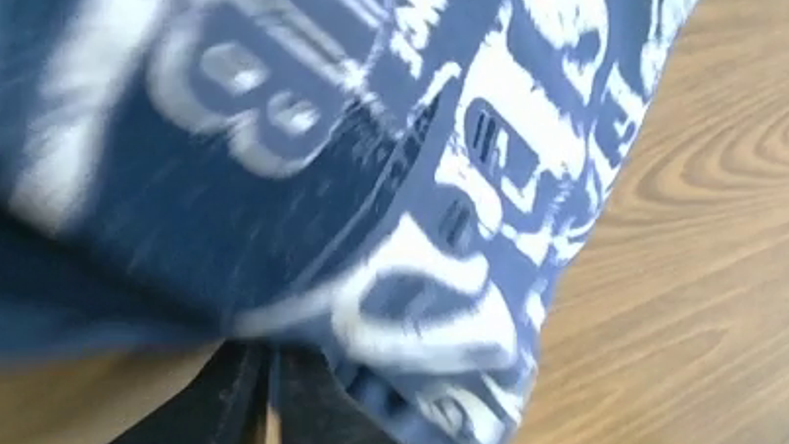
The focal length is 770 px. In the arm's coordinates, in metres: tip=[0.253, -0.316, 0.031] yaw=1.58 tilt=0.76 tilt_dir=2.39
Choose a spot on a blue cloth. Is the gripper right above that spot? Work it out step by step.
Blue cloth: at (69, 65)
Going straight down, the gripper lands at: (240, 321)
Gap right in the image: about -0.038 m
Gap up in the image: about 0.057 m
Image right, in the arm's axes = (cos(yaw), sin(yaw)) = (cos(1.58), sin(1.58)) = (-0.009, 1.000)
Image up, in the arm's axes = (-sin(yaw), cos(yaw)) = (-1.000, -0.009)
Move = gap right * image right + gap up * image up = -0.038 * (-0.009, 1.000) + 0.057 * (-1.000, -0.009) = (-0.057, -0.039) m
New position = tip + move = (0.253, -0.316) + (-0.057, -0.039) = (0.196, -0.355) m
Length of the move = sqrt((-0.057)^2 + (-0.039)^2) = 0.069 m
Lined up (within 0.02 m)? 0.069 >= 0.02, so no
